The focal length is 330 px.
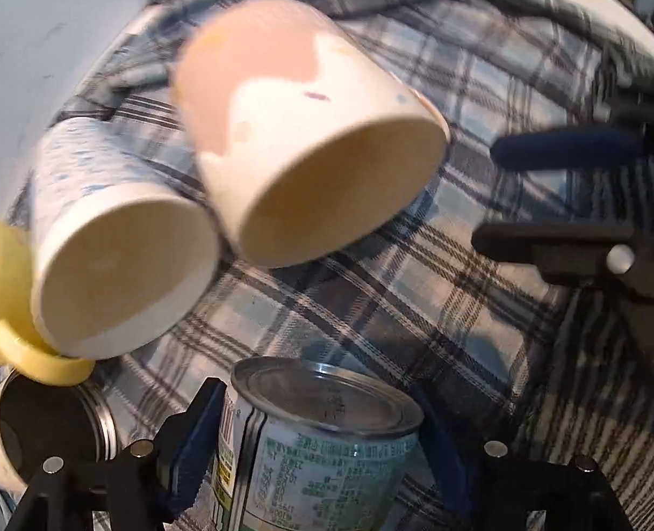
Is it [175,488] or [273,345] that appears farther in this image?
[273,345]

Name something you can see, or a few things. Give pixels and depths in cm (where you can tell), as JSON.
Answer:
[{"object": "green-labelled tin can", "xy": [313, 481], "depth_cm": 7.0}, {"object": "steel-rimmed tumbler", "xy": [29, 427]}]

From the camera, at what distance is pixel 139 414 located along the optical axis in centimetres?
15.1

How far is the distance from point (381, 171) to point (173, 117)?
165mm

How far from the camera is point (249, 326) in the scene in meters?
0.15

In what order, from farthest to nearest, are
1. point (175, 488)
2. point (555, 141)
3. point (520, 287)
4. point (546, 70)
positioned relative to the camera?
point (546, 70), point (520, 287), point (555, 141), point (175, 488)

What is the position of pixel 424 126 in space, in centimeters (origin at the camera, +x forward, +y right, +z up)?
(8.7, 2.8, 4.1)

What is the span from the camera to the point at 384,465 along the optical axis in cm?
7.6

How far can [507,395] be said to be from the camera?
0.13m

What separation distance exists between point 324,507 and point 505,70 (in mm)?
240

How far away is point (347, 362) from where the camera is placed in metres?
0.14

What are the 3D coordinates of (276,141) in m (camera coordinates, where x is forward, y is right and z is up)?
(0.078, -0.012, 0.031)

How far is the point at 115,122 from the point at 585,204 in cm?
30.4

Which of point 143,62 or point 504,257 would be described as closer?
point 504,257

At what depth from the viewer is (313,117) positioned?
0.08 meters

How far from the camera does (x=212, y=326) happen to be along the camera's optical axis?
0.508 feet

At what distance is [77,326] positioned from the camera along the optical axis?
0.356 ft

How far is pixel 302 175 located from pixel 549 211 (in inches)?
5.20
